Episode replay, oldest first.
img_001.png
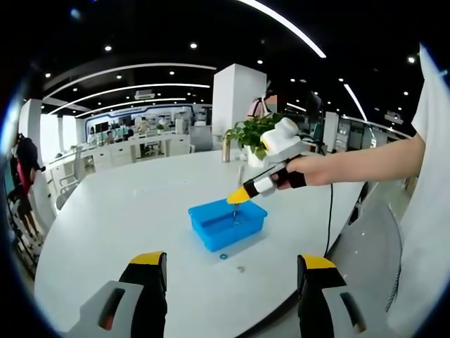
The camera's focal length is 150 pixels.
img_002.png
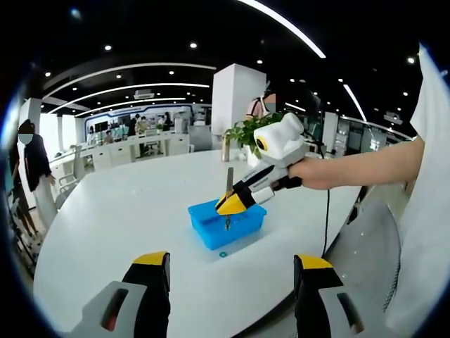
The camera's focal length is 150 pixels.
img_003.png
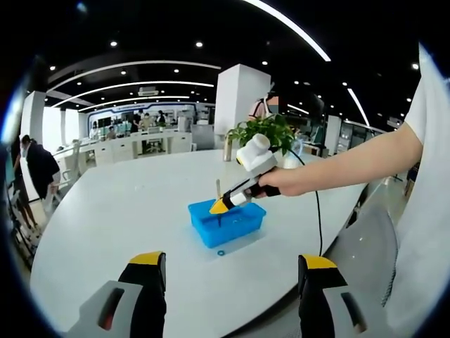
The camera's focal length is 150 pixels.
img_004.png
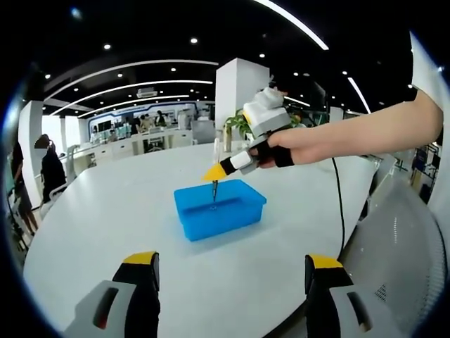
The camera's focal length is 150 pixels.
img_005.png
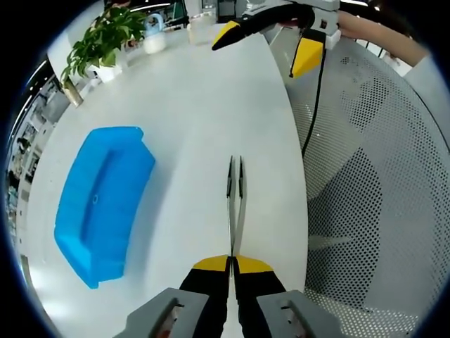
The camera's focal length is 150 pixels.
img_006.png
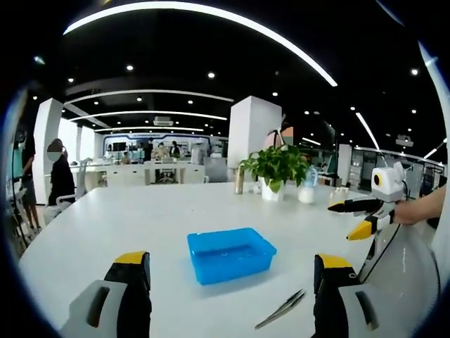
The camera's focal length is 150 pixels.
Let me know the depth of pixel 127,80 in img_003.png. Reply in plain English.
Estimated at 2772 millimeters.
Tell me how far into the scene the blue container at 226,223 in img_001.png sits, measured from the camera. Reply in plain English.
It's about 395 millimeters away.
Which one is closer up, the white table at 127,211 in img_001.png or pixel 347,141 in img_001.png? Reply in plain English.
Going with the white table at 127,211 in img_001.png.
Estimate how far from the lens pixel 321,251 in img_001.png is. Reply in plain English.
It's 293 millimeters away.
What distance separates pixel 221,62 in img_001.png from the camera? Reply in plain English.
Estimated at 2653 millimeters.
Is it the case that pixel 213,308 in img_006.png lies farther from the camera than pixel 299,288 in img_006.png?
No.
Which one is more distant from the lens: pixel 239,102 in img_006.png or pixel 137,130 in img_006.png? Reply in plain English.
Pixel 137,130 in img_006.png sits farther back.
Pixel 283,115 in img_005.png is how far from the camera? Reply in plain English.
198 millimeters or so.
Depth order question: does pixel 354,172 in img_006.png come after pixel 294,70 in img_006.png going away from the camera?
Yes.
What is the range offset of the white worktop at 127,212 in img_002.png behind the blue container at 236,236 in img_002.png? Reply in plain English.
Close to 68 millimeters.
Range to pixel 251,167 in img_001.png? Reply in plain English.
It's 900 millimeters away.
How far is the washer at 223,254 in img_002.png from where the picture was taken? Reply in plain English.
Its depth is about 296 millimeters.
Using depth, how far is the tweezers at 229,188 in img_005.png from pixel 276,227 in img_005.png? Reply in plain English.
62 millimeters
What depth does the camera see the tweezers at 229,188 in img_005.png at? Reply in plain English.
Depth: 154 millimeters.
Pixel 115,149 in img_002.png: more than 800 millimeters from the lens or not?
Yes.
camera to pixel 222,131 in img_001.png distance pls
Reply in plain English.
Estimated at 3264 millimeters.
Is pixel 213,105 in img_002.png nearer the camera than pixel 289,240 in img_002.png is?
No.
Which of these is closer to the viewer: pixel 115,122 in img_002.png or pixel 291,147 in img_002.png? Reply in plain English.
Pixel 291,147 in img_002.png, by the look of it.
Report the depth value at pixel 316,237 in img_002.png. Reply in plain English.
Depth: 339 millimeters.
